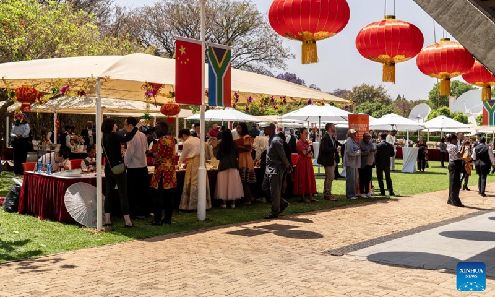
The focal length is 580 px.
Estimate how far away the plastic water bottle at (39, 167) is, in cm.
1106.2
